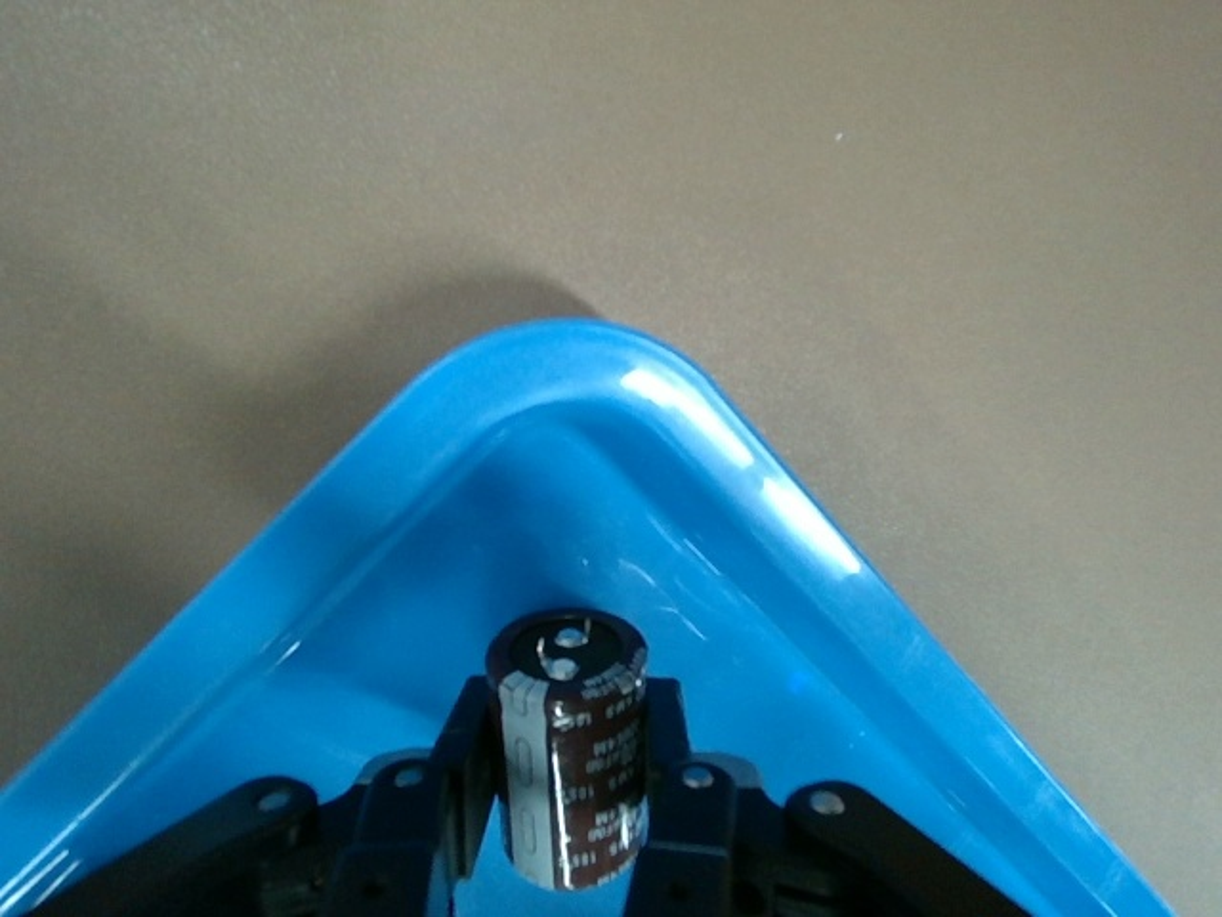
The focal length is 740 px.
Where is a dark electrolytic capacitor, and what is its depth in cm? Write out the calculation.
Pixel: (566, 669)
Opposite edges: (505, 749), (644, 749)
Size in pixels = 644 − 505 = 139 px
True size ≈ 2.5 cm
Depth = focal length × true size / size in pixels = 740 × 2.5 / 139 = 13.3 cm
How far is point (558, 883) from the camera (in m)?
0.14
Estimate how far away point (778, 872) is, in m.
0.10
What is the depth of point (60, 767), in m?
0.12
